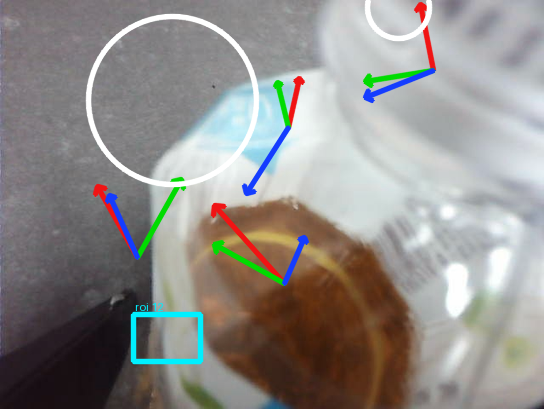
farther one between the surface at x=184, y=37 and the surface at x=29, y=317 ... The surface at x=184, y=37.
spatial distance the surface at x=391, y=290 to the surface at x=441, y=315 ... 14.4 centimeters.
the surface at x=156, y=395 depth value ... 19.2 centimeters.
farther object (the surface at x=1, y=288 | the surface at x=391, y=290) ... The surface at x=391, y=290.
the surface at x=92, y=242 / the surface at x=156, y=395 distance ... 9.6 centimeters.
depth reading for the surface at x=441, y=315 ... 10.3 centimeters.
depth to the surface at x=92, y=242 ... 23.2 centimeters.
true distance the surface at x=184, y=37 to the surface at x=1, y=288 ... 27.7 centimeters.
